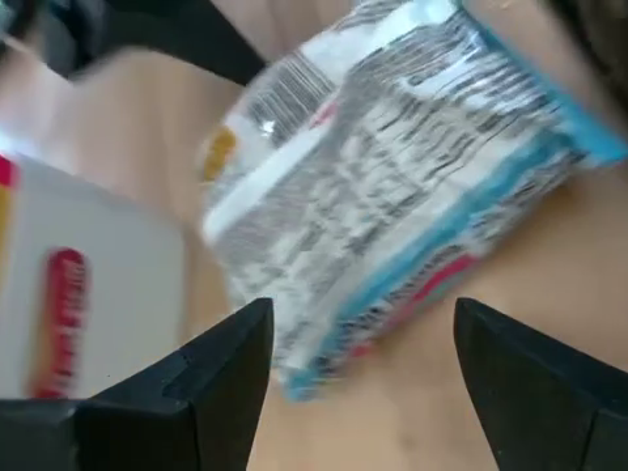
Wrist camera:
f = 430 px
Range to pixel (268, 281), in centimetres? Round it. 15 centimetres
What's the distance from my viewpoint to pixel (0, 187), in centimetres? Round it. 16 centimetres
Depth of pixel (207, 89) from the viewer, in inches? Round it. 9 inches
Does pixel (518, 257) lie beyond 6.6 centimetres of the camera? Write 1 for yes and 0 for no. 1
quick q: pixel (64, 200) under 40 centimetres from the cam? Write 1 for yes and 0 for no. 1
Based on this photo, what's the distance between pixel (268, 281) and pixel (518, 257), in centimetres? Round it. 8 centimetres
